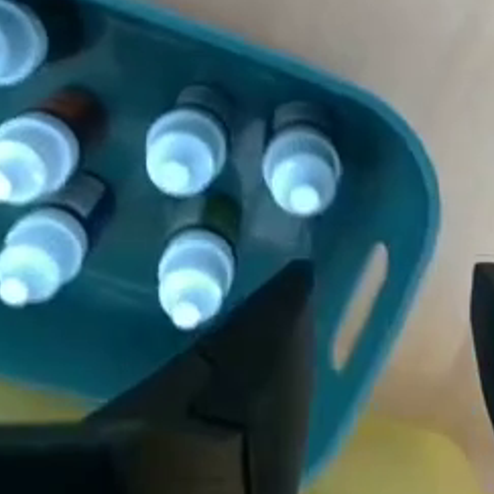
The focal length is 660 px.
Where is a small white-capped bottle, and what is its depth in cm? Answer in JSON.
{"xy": [53, 234], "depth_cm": 15.0}
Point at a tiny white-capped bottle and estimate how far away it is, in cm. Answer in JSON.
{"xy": [190, 131], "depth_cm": 14.1}
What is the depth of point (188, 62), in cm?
17.4
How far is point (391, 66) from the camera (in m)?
0.180
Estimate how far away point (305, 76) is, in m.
0.119
